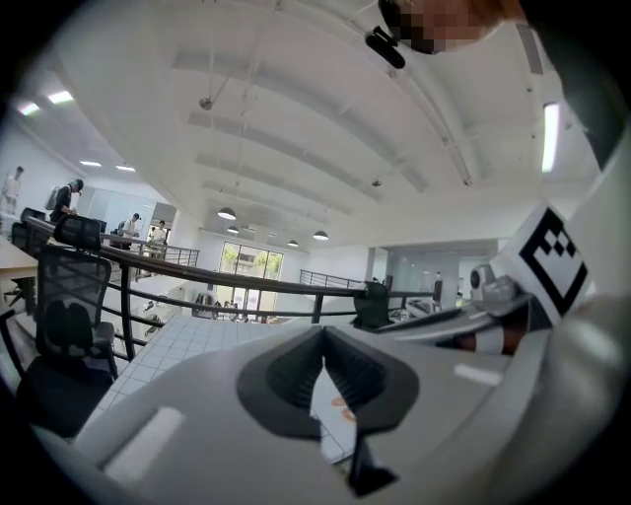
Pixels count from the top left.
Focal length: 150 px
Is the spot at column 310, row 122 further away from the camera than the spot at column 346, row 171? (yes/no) No.
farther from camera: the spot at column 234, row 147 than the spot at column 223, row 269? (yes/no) No.
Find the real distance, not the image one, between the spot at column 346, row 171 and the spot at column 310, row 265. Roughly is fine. 4.6 meters.
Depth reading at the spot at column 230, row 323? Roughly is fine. 0.7 meters.
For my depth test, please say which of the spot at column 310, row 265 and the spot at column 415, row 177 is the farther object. The spot at column 310, row 265.
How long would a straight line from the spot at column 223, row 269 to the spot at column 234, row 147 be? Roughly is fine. 4.9 meters.
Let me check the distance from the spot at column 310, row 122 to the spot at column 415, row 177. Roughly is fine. 2.7 meters.
